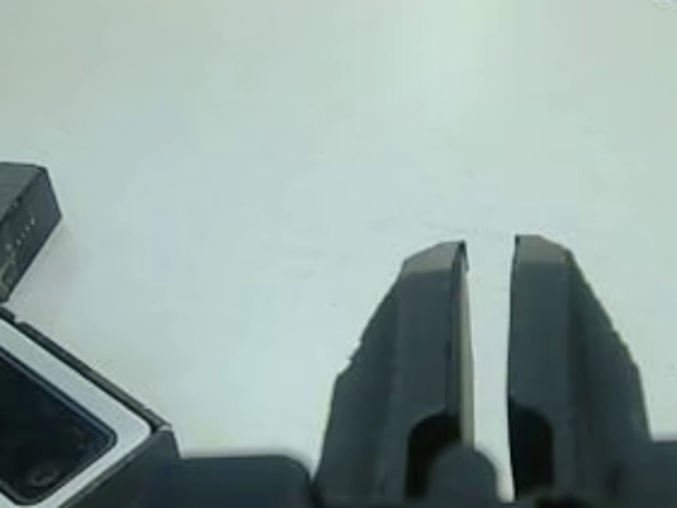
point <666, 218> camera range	0.332 m
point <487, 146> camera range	0.384 m
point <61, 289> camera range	0.296 m
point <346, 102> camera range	0.419 m
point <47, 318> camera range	0.284 m
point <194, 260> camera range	0.309 m
